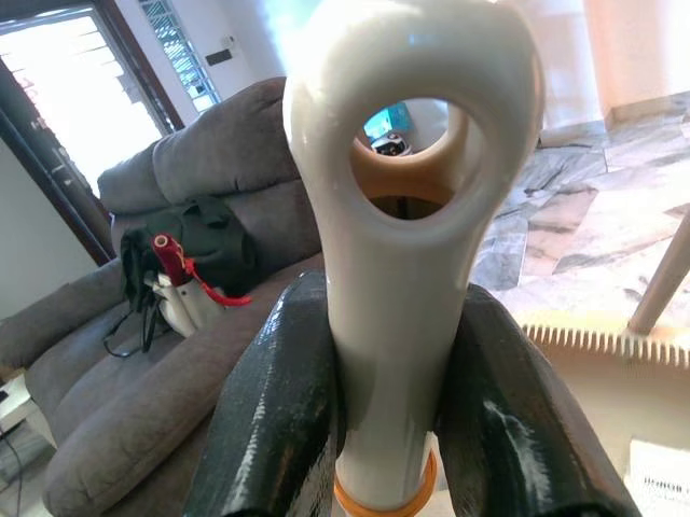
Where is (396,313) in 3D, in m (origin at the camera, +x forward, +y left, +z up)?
(0.061, -0.007, -0.008)

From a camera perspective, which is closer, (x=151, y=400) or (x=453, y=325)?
(x=453, y=325)

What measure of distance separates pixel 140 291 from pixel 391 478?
1.117 metres

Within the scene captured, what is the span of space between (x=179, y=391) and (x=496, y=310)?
2.628ft

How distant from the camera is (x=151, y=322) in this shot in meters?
1.052

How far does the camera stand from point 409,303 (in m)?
0.060

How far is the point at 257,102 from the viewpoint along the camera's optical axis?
0.893 metres

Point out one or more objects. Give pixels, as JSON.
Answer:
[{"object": "white brush handle", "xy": [399, 248]}]

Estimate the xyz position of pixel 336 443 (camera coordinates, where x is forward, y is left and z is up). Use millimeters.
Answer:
(69, 2, -30)

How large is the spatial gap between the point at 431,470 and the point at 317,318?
5.1cm

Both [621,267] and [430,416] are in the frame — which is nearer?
[430,416]

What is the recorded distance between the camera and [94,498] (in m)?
0.631

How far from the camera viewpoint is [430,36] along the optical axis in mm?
61

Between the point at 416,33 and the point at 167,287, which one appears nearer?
the point at 416,33

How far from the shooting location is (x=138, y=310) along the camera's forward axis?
1.084m

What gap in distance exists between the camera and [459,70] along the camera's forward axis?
64 millimetres

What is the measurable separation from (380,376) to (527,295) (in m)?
1.363

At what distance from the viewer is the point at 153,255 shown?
1.018 meters
